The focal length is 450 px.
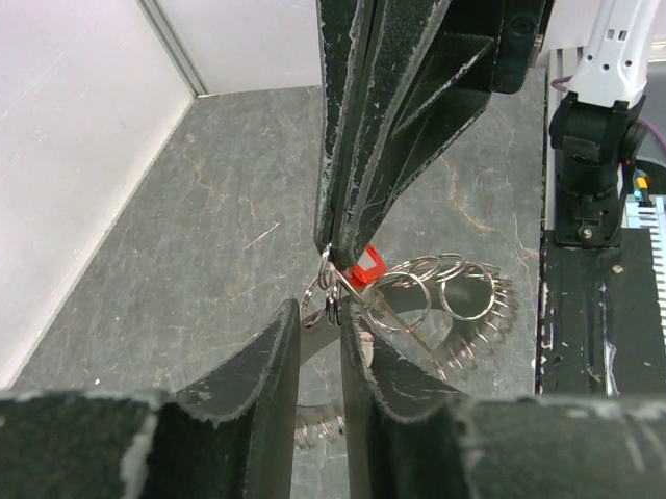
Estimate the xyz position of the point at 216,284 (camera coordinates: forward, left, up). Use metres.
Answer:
(0.657, 0.170, -0.051)

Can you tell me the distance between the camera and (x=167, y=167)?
0.863 m

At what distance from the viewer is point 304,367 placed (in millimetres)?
544

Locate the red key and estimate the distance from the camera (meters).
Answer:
(363, 265), 0.141 meters

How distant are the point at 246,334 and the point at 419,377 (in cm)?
53.3

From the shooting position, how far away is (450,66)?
0.133 meters

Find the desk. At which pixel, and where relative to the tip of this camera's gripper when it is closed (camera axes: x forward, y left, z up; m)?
[187,260], offset (0.553, 0.223, 0.002)

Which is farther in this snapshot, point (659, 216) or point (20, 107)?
point (20, 107)

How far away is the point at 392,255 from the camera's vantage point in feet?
1.985

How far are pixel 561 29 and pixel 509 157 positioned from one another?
0.876 feet

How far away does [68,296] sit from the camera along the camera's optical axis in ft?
2.385

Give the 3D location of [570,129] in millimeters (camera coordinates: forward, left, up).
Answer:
(486, -256, 129)

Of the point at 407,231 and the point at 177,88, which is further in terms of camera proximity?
the point at 177,88

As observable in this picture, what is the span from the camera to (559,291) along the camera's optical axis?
0.514m

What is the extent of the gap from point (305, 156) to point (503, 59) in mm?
643

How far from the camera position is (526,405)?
0.033m

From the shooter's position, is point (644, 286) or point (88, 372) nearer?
point (644, 286)

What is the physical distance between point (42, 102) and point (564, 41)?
2.802 feet

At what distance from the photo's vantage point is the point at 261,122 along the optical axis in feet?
2.849
